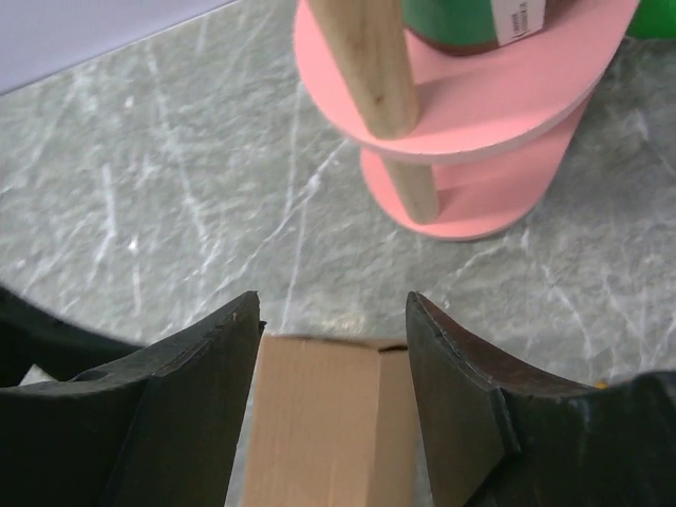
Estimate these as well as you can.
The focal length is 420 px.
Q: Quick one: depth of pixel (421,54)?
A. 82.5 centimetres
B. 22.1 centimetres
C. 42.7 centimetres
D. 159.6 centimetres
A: B
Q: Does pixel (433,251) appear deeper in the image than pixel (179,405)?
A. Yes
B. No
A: A
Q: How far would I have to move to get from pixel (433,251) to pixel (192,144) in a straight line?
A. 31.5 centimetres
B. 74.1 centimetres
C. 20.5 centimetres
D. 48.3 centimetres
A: A
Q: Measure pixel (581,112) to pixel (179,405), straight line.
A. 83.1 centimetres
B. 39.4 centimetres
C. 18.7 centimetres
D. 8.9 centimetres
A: B
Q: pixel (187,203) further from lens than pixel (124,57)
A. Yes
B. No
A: B
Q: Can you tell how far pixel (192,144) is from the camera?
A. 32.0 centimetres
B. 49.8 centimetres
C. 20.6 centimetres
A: B
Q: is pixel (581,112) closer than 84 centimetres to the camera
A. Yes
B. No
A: A
